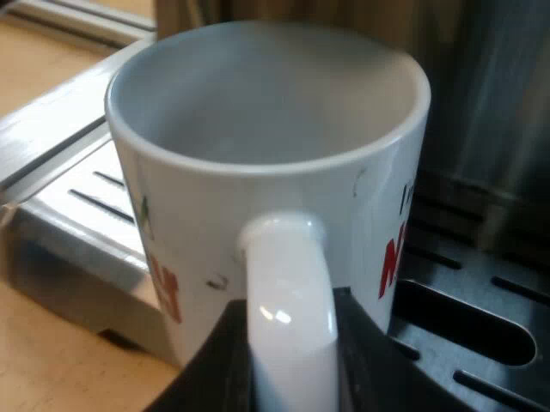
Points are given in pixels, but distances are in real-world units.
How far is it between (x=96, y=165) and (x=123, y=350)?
0.316 ft

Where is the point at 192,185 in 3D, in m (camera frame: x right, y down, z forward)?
(-0.020, -0.007, 0.116)

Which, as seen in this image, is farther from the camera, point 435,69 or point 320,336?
point 435,69

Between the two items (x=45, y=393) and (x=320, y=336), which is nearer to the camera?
(x=320, y=336)

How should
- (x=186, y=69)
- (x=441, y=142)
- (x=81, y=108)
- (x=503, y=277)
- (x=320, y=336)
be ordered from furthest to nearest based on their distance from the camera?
1. (x=81, y=108)
2. (x=441, y=142)
3. (x=503, y=277)
4. (x=186, y=69)
5. (x=320, y=336)

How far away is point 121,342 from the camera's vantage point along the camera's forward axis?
258 millimetres

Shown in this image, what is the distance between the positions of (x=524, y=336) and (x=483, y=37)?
0.115m

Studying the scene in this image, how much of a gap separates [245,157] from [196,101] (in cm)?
2.8

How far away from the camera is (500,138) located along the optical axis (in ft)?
0.752

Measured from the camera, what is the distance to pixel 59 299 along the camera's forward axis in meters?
0.256

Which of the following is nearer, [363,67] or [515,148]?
[363,67]

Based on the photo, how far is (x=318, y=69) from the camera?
174 millimetres

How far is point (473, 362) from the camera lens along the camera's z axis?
0.188 meters

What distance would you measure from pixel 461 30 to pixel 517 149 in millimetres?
58

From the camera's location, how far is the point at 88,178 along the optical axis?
0.878 feet

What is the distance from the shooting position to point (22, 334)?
0.862 ft

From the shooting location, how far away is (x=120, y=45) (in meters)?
0.452

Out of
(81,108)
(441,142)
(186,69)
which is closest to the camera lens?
(186,69)

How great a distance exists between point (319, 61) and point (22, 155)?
19.5cm

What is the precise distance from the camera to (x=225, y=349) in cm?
8.4

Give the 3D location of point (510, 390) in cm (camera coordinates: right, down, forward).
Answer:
(7.7, 6.0, 18.0)

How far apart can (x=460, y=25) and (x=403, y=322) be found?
117 mm

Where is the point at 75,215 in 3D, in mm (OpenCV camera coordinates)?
(-97, 0, 247)
